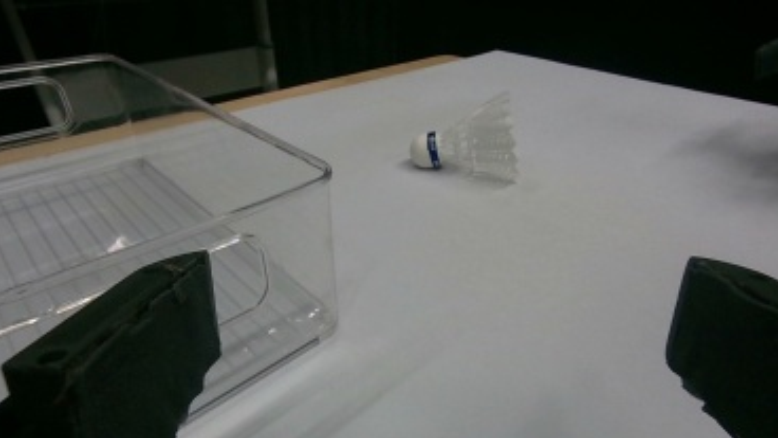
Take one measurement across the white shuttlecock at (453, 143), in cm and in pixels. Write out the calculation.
True size ≈ 7.5 cm
Edge pixels: (412, 149), (512, 135)
Size in the image = √((512 - 412)² + (149 - 135)²) = 101 px
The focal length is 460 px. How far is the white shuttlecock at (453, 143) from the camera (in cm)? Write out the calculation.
Distance = focal length × true size / size in the image = 460 × 7.5 / 101 = 34.2 cm
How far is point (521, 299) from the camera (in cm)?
23.4
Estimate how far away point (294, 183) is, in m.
0.19
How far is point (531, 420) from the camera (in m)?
0.18
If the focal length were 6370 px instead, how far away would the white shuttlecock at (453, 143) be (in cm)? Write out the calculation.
Distance = focal length × true size / size in the image = 6370 × 7.5 / 101 = 473.0 cm
